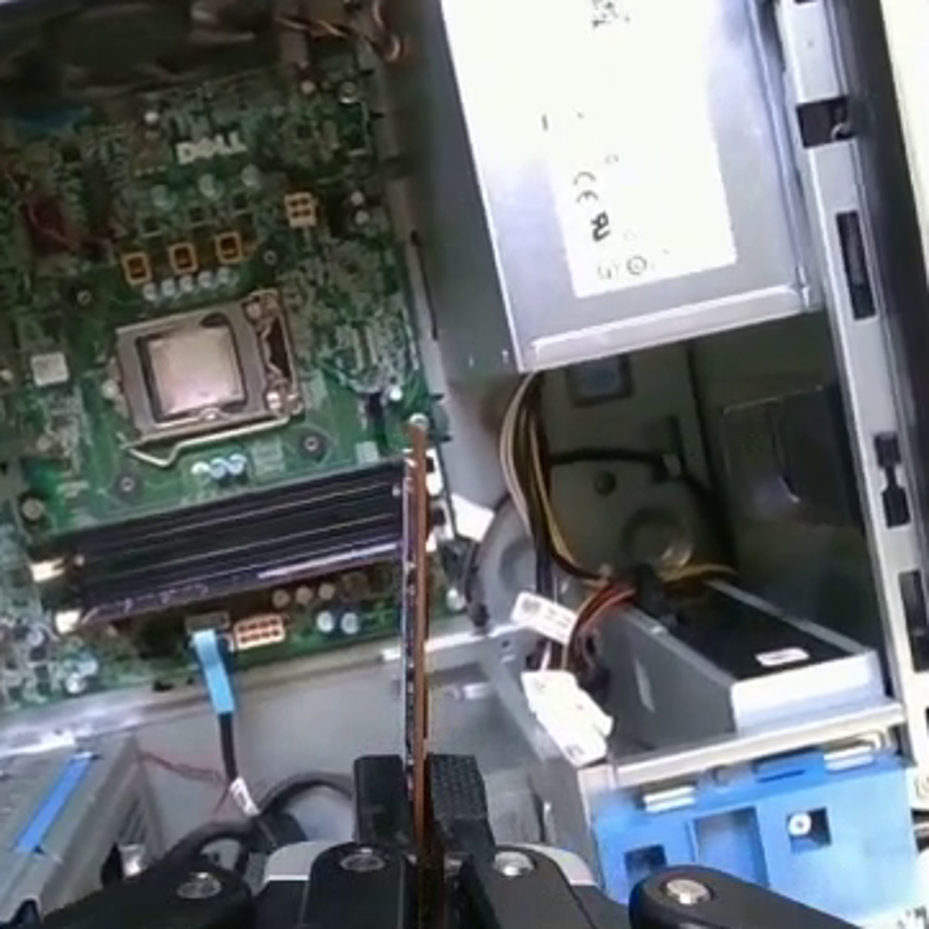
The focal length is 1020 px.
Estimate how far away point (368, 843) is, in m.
0.134
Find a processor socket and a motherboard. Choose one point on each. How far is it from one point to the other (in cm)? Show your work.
Processor socket: at (204, 370), depth ≈ 39.7 cm
Motherboard: at (101, 337), depth ≈ 40.1 cm
Difference in the image plane ≈ 4.3 cm
Depth difference = 40.1 - 39.7 = 0.4 cm
Distance = √(difference in the image plane² + depth difference²) = √(4.3² + 0.4²) = 4.3 cm
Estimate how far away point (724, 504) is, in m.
0.411
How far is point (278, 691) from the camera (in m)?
0.430
